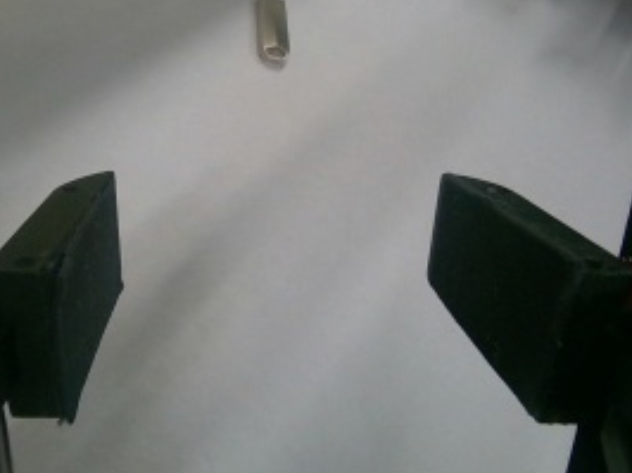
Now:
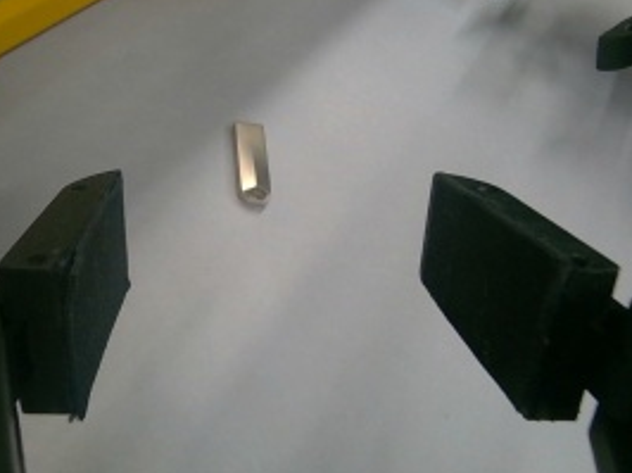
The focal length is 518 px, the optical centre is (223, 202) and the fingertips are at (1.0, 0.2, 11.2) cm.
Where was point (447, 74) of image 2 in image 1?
out of view
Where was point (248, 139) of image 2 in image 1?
[271, 10]
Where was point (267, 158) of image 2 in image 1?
[287, 26]
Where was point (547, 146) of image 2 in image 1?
[548, 55]
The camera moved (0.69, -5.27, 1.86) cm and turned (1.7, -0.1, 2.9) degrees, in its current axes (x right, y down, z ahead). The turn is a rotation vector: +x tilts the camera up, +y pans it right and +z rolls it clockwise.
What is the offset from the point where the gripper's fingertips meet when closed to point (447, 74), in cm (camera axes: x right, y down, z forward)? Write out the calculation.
Match in image 1: out of view, so can't triangulate
Depth ≈ 27.6 cm
Right of the camera = (x - centre x) × depth / focal length = (447 - 223) × 27.6 / 518 = 11.9 cm
Down from the camera = (y - centre y) × depth / focal length = (74 - 202) × 27.6 / 518 = -6.8 cm
From the fingertips = (right, down, depth) - fingertips = (11.9, -6.8, 27.6) - (1.0, 0.2, 11.2) = (10.9, -7.0, 16.4) cm
Would the fingertips close on that exact spot? no
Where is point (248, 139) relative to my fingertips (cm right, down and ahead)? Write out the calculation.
Match in image 1: (271, 10)
Lens distortion: small
Corrected for the turn = (271, 10) rotated by (-1.7, 0.1, -2.9) degrees = (262, 25)
Parallax in y = 25 - 139 = -114 px
Pixels from centre = 25 - 202 = -177 px
Depth = (focal length × move down - pixels from centre × move ahead) / parallax = (518 × (-5.27) - (-177) × 1.86) / (-114) = (-2729.86 - (-329.22)) / (-114) = -2400.64 / (-114) = 21.1 cm
Right of the camera = (x - centre x) × depth / focal length = (248 - 223) × 21.1 / 518 = 1.0 cm
Down from the camera = (y - centre y) × depth / focal length = (139 - 202) × 21.1 / 518 = -2.6 cm
From the fingertips = (right, down, depth) - fingertips = (1.0, -2.6, 21.1) - (1.0, 0.2, 11.2) = (0.0, -2.8, 9.9) cm
Would the fingertips close on that exact spot? no
